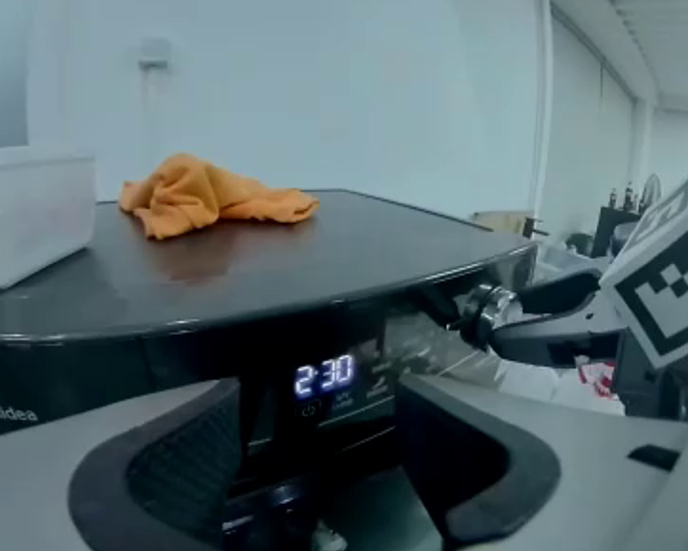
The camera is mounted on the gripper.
depth of the lit display near x=325, y=373: 17.9 cm.
the spot at x=561, y=240 depth value: 233.4 cm.
the spot at x=500, y=154–the lit display near x=325, y=373 distance: 155.4 cm.
measured distance the spot at x=561, y=240 to the spot at x=287, y=67: 273.0 cm.
deeper object, the spot at x=500, y=154 vs the spot at x=287, y=67: The spot at x=500, y=154.
the spot at x=487, y=147 distance to camera: 124.5 cm.
the spot at x=538, y=23 z distance from camera: 115.3 cm.
